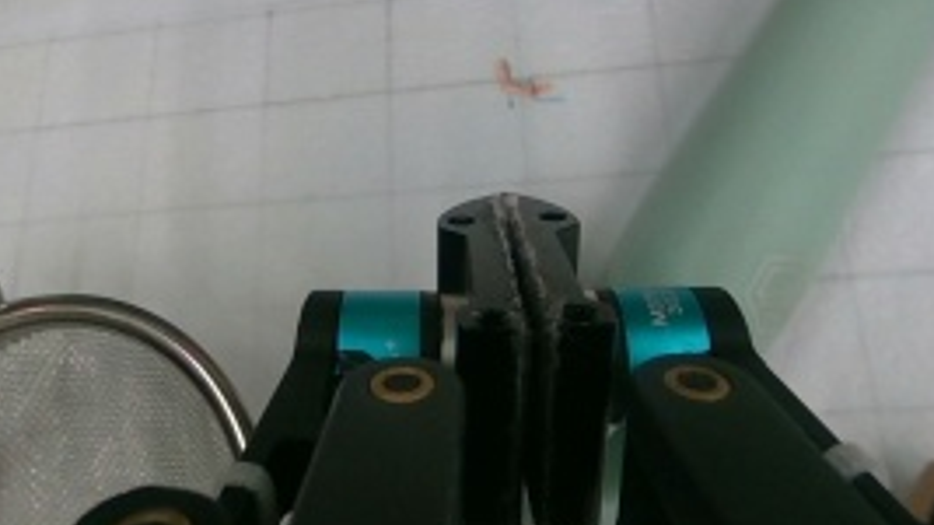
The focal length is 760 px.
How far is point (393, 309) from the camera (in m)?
0.083
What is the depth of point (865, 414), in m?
0.109
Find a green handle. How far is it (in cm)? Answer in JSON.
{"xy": [802, 145], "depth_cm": 12.2}
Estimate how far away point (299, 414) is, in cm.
7.4
